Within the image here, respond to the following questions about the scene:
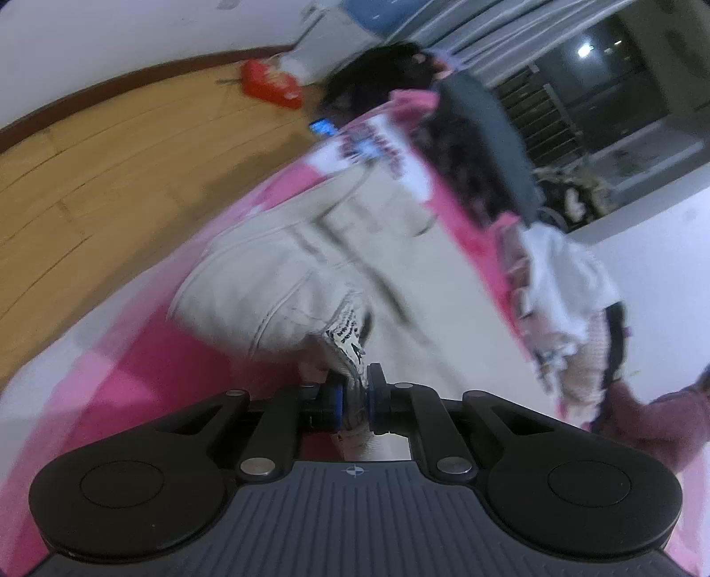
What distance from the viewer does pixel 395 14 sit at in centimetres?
107.5

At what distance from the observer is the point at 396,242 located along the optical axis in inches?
13.46

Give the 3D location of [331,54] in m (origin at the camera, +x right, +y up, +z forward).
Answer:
(-0.117, 1.071, 1.209)

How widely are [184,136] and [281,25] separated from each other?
2.295ft

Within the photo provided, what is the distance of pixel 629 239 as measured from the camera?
1.506 metres

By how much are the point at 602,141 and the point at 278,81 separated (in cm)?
323.8

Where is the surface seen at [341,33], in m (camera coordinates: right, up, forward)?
(-0.070, 1.140, 1.127)

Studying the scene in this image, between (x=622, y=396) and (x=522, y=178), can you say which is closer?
(x=522, y=178)

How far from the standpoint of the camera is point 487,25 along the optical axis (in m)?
1.055

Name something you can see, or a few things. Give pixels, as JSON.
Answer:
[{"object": "pink bed cover", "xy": [146, 368]}]

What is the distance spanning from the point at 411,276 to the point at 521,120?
327.6cm

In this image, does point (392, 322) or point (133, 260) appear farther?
point (133, 260)

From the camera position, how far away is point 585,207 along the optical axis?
1.856 metres

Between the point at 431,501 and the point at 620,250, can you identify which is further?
the point at 620,250

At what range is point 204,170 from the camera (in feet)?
2.595

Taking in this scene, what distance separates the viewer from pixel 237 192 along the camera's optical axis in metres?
0.849

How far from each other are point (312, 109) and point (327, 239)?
3.935ft

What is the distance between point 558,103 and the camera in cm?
240.8
